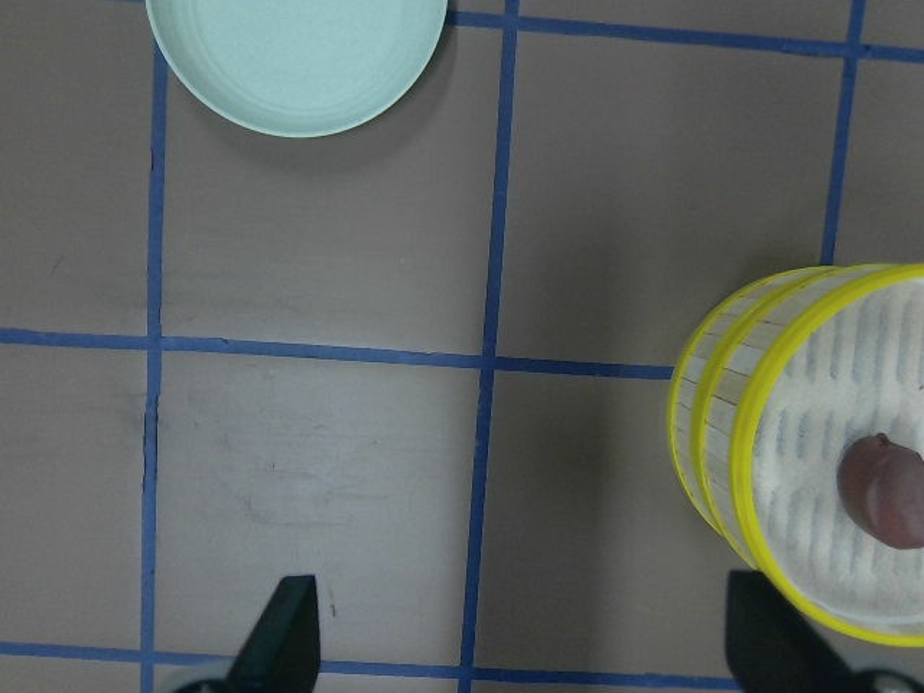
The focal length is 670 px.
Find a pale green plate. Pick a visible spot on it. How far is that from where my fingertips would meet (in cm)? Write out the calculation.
Where the fingertips would meet: at (517, 588), depth ≈ 16.0 cm
Pale green plate: at (290, 68), depth ≈ 46.2 cm
Forward = object depth − fingertip depth = 46.2 − 16.0 = 30.2 cm
Right of the fingertips ≈ -13.5 cm
Down from the fingertips ≈ -25.0 cm
Total distance = √(forward² + right² + down²) = √(30.2² + (-13.5)² + (-25.0)²) = 41.5 cm
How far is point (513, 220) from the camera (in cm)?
47.9
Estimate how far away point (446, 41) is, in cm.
46.7
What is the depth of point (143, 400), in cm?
48.4
